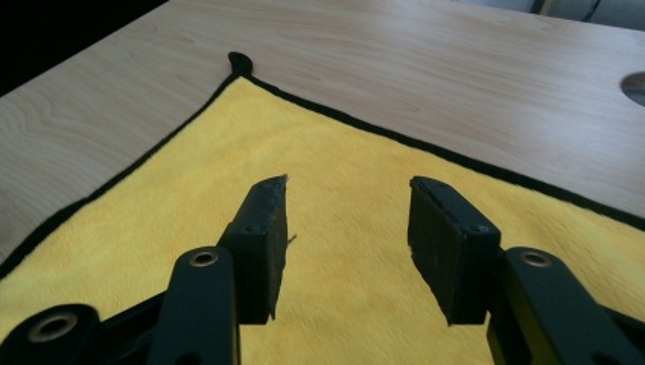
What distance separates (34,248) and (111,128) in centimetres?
12.2

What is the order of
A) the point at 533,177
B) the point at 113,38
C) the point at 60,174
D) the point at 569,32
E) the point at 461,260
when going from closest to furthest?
the point at 461,260 < the point at 533,177 < the point at 60,174 < the point at 569,32 < the point at 113,38

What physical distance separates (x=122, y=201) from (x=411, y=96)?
246mm

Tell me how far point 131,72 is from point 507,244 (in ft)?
1.291

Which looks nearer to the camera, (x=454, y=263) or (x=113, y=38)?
(x=454, y=263)

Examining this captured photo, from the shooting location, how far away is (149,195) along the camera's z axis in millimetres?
250

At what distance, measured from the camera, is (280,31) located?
37.5cm

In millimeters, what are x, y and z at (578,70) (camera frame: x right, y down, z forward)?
(216, -94, 276)

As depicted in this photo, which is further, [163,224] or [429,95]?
[429,95]

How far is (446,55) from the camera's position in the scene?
30.9 centimetres

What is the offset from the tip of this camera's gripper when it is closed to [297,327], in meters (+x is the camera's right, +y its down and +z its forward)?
(-0.022, 0.072, 0.067)

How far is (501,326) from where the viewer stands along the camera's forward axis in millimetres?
67

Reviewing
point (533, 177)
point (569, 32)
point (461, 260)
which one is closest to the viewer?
point (461, 260)

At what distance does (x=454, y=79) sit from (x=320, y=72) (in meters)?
0.122

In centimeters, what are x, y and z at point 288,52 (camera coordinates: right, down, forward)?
(-3.5, -13.6, 34.6)

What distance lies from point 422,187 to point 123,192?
0.800 feet

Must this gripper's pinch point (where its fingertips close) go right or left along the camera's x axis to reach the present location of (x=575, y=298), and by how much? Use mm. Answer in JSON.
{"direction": "right", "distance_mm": 35}

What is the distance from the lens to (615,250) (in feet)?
0.596

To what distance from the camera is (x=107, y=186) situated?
0.261 metres

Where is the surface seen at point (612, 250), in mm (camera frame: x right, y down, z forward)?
(160, 38, 181)

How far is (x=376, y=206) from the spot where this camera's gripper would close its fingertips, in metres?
0.111

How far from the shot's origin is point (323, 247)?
0.675ft

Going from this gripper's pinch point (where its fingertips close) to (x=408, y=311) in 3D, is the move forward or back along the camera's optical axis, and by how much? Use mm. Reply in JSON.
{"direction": "forward", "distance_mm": 63}

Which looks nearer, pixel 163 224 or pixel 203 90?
pixel 163 224

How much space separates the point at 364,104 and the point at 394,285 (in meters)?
0.158

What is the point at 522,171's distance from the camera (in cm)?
22.2

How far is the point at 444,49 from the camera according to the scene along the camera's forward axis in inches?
12.46
